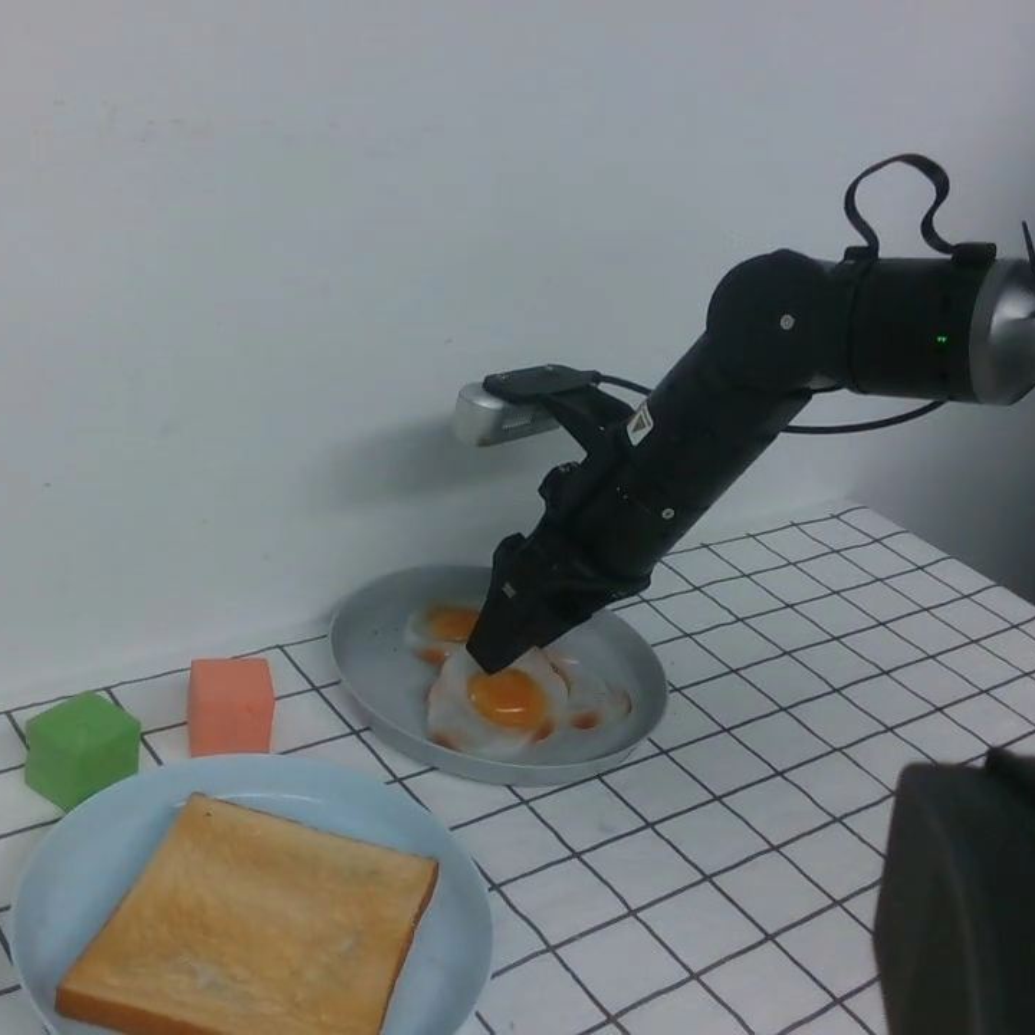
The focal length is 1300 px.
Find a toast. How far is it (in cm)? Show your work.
Pixel: (259, 932)
Opposite edges: (121, 902), (395, 979)
Apparent span = sqrt((395 - 121)^2 + (979 - 902)^2) = 285 px
Actual span: about 10.8 cm
Depth = focal length * actual span / apparent span = 1300 * 10.8 / 285 = 49.3 cm
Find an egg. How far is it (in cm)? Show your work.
Pixel: (496, 709)
Opposite edges: (427, 705), (569, 702)
Apparent span = sqrt((569 - 427)^2 + (705 - 702)^2) = 142 px
Actual span: about 7.6 cm
Depth = focal length * actual span / apparent span = 1300 * 7.6 / 142 = 69.6 cm
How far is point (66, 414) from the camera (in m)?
0.57
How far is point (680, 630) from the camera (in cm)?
82.4
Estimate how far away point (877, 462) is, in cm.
100.2
